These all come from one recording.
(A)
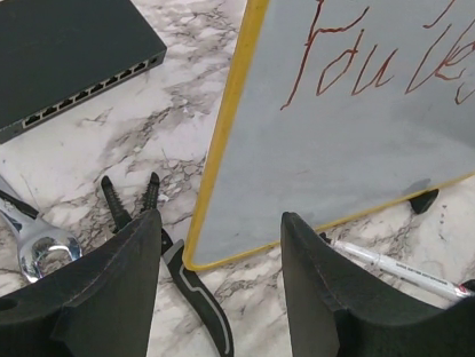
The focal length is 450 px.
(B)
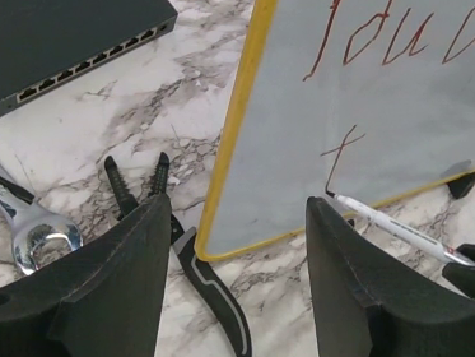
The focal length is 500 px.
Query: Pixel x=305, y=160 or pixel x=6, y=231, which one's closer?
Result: Pixel x=305, y=160
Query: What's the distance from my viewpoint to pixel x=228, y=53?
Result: Approx. 42.4 centimetres
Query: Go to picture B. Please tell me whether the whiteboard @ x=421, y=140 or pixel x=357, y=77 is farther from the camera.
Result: The whiteboard @ x=421, y=140
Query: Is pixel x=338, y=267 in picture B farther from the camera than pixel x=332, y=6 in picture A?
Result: No
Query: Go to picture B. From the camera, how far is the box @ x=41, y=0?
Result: Approx. 36.3 centimetres
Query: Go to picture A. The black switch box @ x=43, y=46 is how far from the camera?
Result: Approx. 35.8 centimetres
